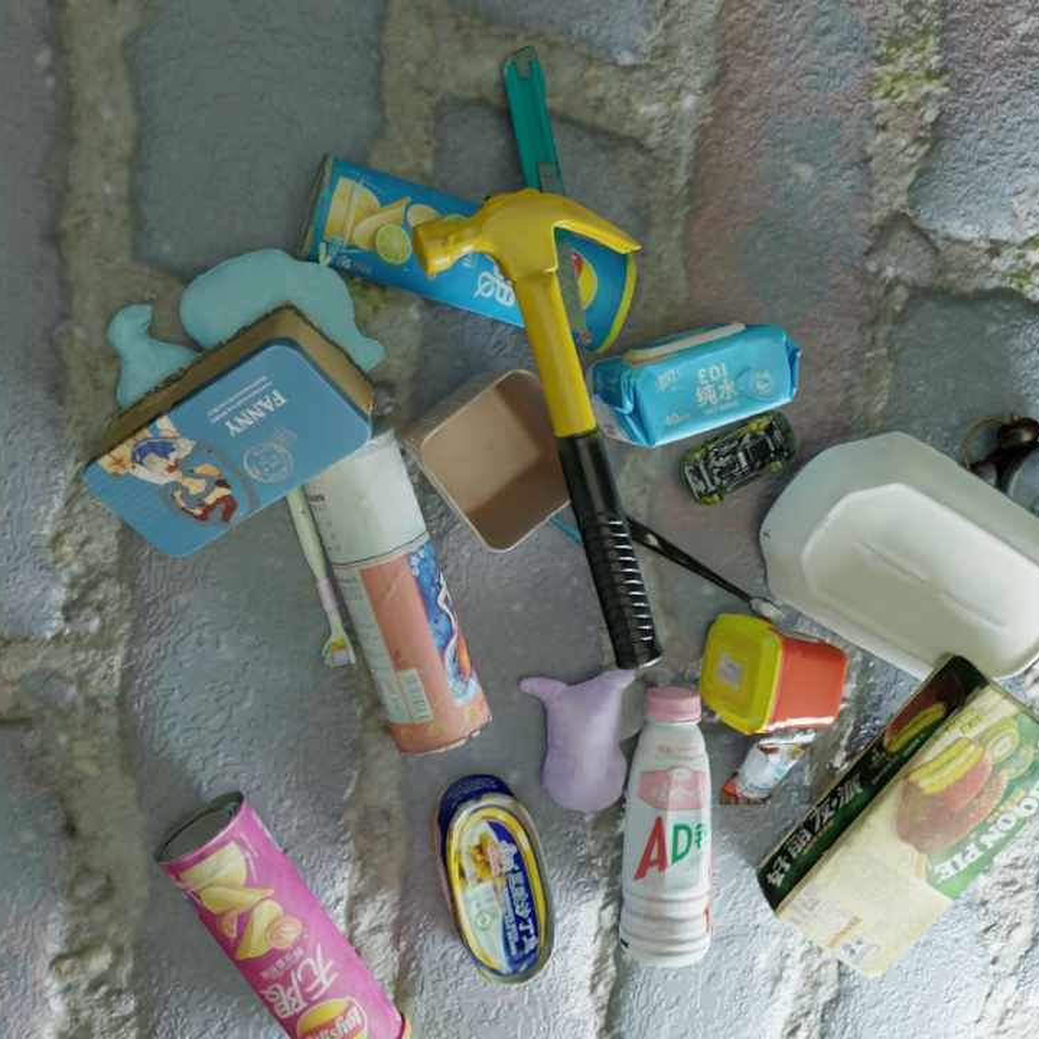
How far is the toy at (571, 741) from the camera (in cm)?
95.5
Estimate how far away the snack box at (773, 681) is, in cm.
96.7
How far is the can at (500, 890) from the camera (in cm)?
94.5
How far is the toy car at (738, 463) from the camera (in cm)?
95.8
